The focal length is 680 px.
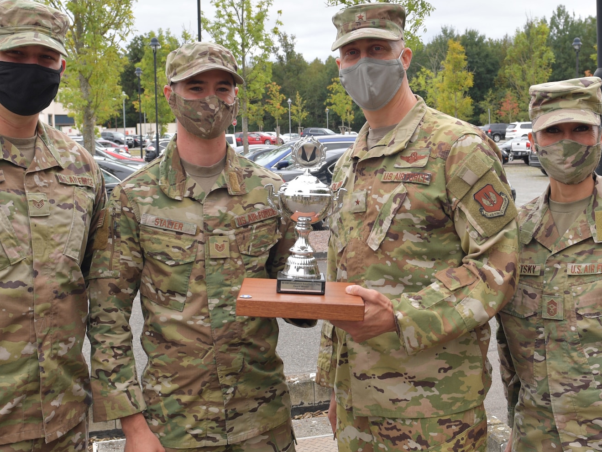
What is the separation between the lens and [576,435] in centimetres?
265

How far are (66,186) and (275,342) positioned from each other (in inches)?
43.7

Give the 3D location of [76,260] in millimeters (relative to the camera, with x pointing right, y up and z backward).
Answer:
(-899, -139, -2655)

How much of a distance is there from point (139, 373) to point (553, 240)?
173 inches

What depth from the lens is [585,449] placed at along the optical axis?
2631mm

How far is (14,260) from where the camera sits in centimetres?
248

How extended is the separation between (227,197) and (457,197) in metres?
0.95

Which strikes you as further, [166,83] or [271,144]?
[271,144]

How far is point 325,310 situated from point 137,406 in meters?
0.90

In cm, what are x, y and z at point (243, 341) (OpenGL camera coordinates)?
(-24, -48, -283)

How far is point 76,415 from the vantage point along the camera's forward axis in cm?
265

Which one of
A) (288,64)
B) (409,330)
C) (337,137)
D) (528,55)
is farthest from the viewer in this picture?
(288,64)

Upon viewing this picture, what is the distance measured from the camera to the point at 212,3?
25884mm

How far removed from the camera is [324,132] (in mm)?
39320

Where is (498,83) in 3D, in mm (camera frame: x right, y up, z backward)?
(17683, 12783, -62194)

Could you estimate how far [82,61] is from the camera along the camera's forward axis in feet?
58.0

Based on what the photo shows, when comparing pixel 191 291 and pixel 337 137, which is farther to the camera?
pixel 337 137

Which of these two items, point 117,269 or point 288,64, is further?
point 288,64

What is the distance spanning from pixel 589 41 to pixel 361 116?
2035 centimetres

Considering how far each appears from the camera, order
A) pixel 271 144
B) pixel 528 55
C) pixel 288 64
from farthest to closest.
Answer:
pixel 288 64, pixel 528 55, pixel 271 144

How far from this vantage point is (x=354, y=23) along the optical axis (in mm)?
2867

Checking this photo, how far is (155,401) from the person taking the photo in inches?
110

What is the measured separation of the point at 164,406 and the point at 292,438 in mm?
614
